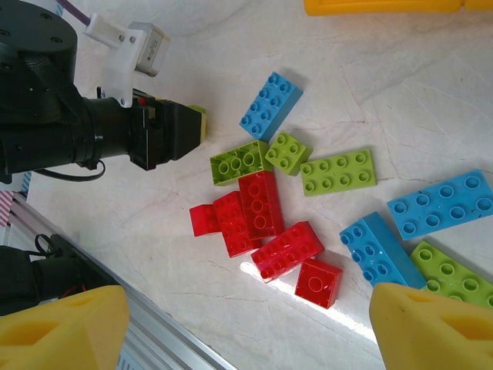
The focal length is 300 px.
(1) Because of the light blue lego at (454, 202), which side of the frame is the risky lane, right or left?
Solution: right
(2) From the camera's view, is the claim 'the lime green brick at (243, 161) is not left of the blue brick at (384, 262)' mistaken?
Solution: yes
(3) If an object sitting exactly at the photo's centre swapped places with the light blue lego at (454, 202), which way would the light blue lego at (454, 202) move, left or right?
Solution: left
(4) On the horizontal interval spanning the centers of the lime green brick at (243, 161) and the blue brick at (384, 262), which end, left or right, is the lime green brick at (243, 161) at?
Solution: left
(5) Suppose a depth sensor's output is colored so far things are bright and near things are dark. Which of the lime green brick at (243, 161) or the light blue lego at (454, 202) shows up brighter?
Solution: the lime green brick
(6) A helper must lay a rope straight from the camera to one object. Which requires the longest rope, the lime green brick at (243, 161) or the light blue lego at (454, 202)?
Solution: the lime green brick
